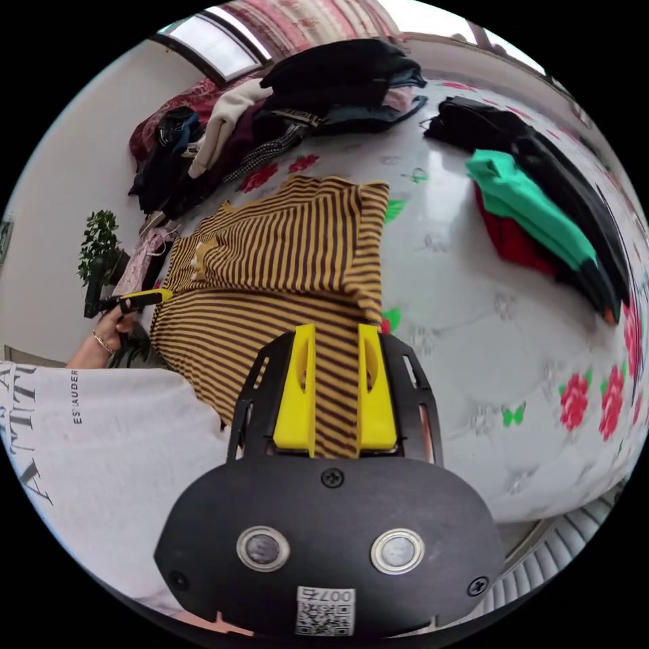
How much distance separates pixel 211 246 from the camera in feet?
1.043

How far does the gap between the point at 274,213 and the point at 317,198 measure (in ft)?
0.293

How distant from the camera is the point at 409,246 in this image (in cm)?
19.0

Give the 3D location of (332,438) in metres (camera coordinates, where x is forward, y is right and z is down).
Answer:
(0.169, 0.010, 0.106)

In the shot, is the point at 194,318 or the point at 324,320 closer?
the point at 324,320

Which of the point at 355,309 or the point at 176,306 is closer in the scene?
the point at 355,309

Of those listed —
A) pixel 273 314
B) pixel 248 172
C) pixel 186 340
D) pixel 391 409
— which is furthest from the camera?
pixel 248 172

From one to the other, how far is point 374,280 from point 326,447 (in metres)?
0.175

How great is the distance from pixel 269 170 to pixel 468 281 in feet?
1.587

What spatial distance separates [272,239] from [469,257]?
0.255 m

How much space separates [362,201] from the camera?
0.648ft

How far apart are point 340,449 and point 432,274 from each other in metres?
0.200

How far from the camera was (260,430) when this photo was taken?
62mm

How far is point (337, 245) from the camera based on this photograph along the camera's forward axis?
21.5 centimetres

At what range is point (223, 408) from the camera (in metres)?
0.237

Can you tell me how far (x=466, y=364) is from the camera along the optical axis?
146 mm

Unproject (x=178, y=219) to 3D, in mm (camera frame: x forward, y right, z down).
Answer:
(541, -562, -436)

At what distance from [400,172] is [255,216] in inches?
10.31

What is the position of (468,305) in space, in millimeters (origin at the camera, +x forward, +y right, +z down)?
(154, 146, -25)

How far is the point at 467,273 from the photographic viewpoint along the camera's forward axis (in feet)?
0.523

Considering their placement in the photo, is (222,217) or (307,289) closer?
(307,289)

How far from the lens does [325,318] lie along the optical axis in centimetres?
20.2

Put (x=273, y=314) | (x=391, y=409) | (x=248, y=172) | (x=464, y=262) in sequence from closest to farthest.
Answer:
(x=391, y=409) < (x=464, y=262) < (x=273, y=314) < (x=248, y=172)
